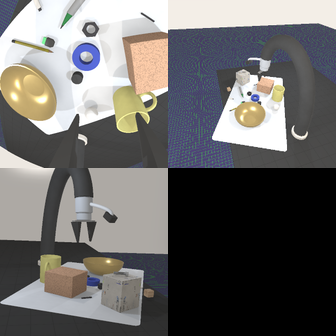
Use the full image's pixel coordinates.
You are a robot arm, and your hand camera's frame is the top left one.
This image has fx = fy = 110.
Question: Give the horizontal offset in the image from the fingertips to the ball seen at (91,113).
(1) left by 3.4cm
(2) right by 3.4cm
Answer: 1

Question: The box seen at (152,60), left or right of the fingertips, and how much?
(1) left by 9.1cm
(2) right by 9.1cm
Answer: 2

Question: How far is the roll of tape seen at (83,63) laterally from where the fingertips are?
(1) left by 4.7cm
(2) right by 4.7cm
Answer: 1

Question: Still short of the driver bit seen at (147,17) after the jaws advance 10cm straight ahead?
(1) Yes
(2) No
Answer: 1

Question: The plug seen at (48,42): still ahead of the fingertips after they advance 7cm in the direction they face?
(1) No
(2) Yes
Answer: 2

